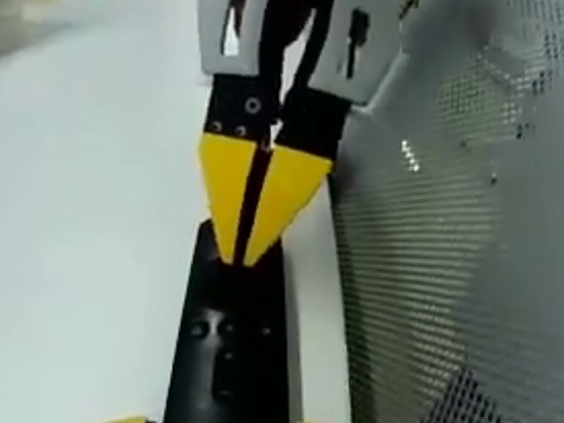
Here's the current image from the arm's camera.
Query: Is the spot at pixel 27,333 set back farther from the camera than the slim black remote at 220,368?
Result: yep
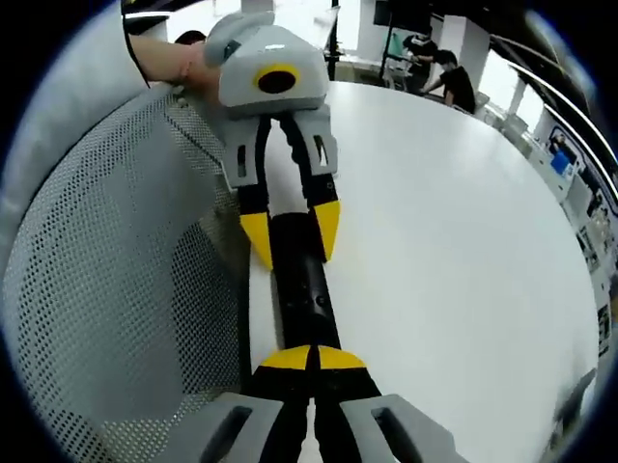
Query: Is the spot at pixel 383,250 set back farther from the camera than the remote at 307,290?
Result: yep
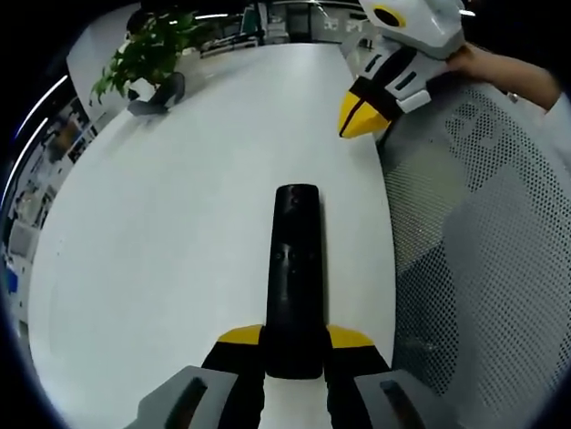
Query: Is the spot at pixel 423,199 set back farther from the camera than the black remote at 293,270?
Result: yep
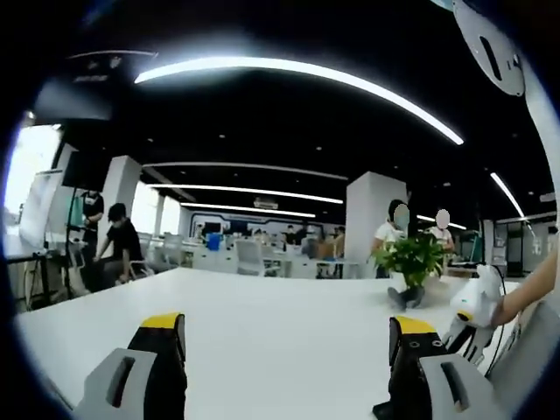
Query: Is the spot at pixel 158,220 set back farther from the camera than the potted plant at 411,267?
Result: yep
